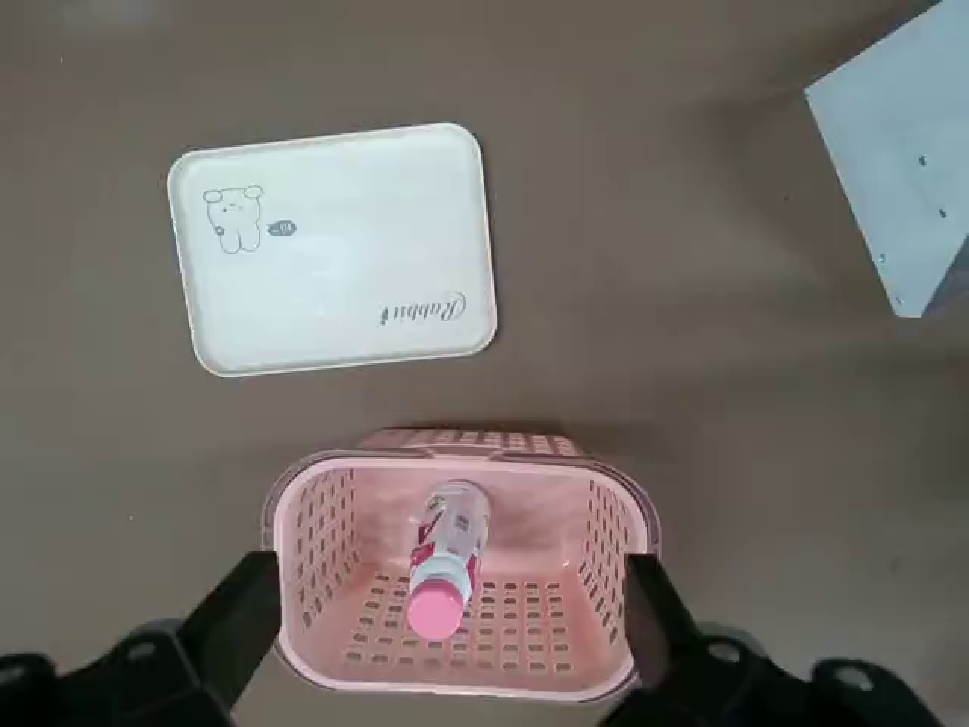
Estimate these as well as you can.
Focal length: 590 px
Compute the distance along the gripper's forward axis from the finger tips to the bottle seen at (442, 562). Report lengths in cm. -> About 26.9 cm along the axis.
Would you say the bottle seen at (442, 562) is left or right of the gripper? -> That's left.
